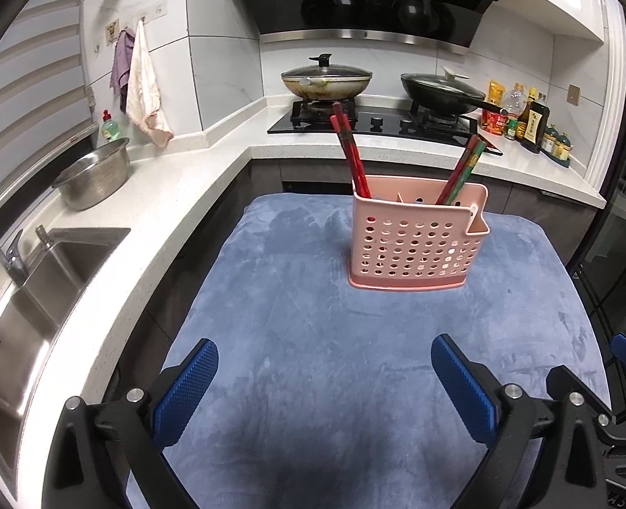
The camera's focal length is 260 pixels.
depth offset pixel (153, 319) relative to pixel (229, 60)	-13.0 inches
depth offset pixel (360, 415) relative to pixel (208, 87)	-14.9 inches
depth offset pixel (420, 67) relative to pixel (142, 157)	6.2 inches
